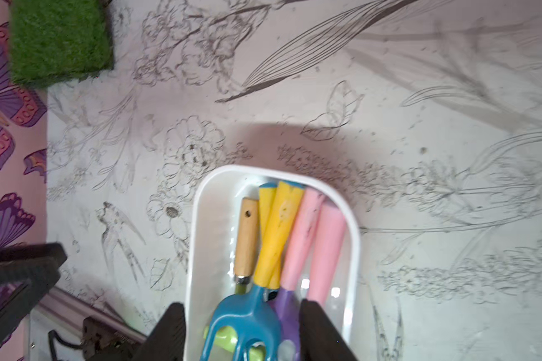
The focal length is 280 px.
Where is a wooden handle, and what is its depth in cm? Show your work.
Pixel: (248, 221)
Endpoints: (242, 282), (251, 199)
Size in pixels = √((251 - 242)² + (282 - 199)²) = 83 px
Actual size ≈ 8.7 cm
Depth = focal length × actual size / size in pixels = 280 × 8.7 / 83 = 29.3 cm
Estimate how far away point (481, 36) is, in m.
0.231
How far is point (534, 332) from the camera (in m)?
0.220
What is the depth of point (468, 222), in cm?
23.8
